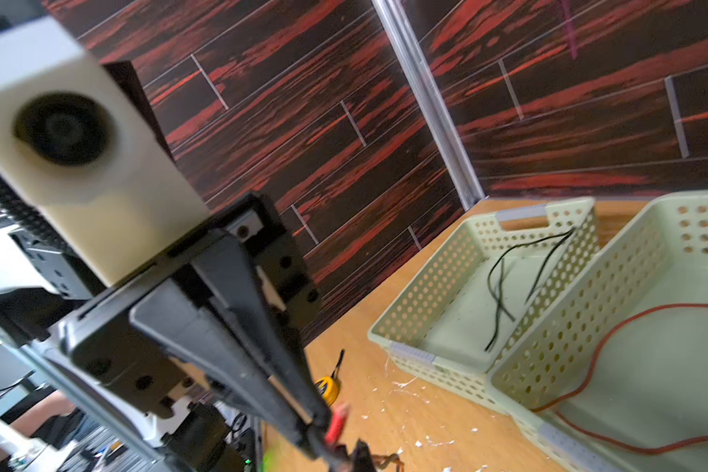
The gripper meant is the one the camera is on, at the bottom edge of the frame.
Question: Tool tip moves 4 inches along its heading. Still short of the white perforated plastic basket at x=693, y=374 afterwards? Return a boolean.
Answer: true

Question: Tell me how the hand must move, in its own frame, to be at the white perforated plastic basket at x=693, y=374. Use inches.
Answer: 11.9 inches right / 4.2 inches down / 5.7 inches forward

